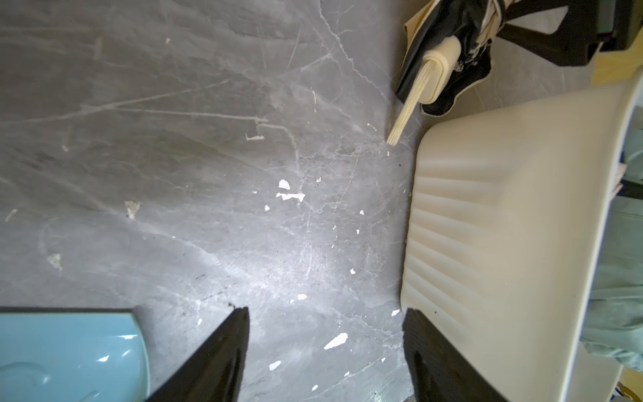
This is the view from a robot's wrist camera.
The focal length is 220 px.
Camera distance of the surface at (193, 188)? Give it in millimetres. 148 millimetres
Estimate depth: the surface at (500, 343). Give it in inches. 5.8 inches
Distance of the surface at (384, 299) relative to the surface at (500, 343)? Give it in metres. 0.112 metres
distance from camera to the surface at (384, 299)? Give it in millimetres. 246 millimetres
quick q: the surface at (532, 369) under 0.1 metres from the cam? No
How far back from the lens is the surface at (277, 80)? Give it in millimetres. 163 millimetres
